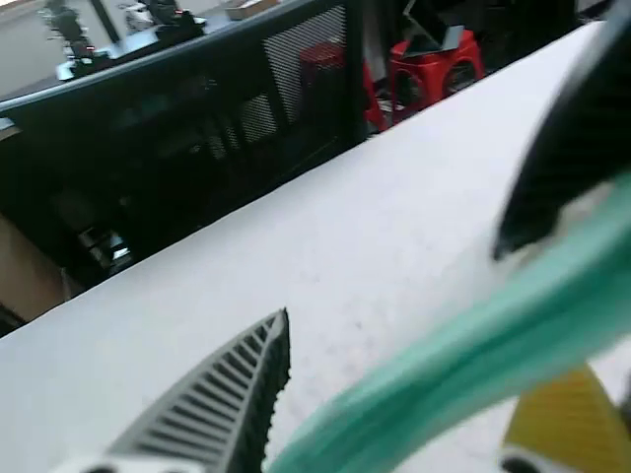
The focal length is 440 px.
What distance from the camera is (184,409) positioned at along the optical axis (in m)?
0.092

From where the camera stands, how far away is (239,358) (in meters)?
0.108

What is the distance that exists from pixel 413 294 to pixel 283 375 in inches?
10.16

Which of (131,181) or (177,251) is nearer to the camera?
(177,251)

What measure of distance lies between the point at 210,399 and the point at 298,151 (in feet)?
2.157

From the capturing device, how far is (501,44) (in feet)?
6.422

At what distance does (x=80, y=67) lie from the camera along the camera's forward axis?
1015mm

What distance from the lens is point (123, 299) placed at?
0.471m

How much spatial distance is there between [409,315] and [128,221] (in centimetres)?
48.0

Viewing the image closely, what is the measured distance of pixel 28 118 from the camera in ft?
1.568

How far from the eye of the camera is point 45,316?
48.4 cm

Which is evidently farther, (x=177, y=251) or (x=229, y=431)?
(x=177, y=251)

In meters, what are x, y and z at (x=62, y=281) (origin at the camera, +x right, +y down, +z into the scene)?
(-0.747, 0.128, 1.317)

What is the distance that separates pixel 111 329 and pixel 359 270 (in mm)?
250

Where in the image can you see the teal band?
(464, 365)

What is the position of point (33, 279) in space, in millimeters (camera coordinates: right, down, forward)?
(-722, 106, 1139)

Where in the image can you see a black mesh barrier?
(247, 118)

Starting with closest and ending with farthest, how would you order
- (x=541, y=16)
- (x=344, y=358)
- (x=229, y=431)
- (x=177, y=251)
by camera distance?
(x=229, y=431), (x=344, y=358), (x=177, y=251), (x=541, y=16)

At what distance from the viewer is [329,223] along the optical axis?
47.4 centimetres
